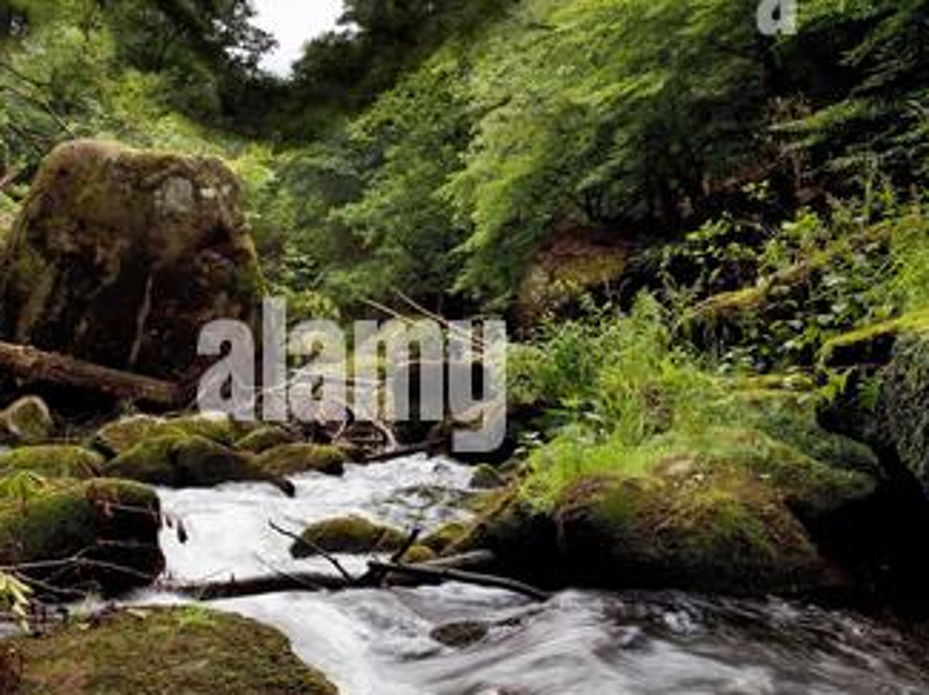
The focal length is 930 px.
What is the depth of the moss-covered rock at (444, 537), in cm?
545.3
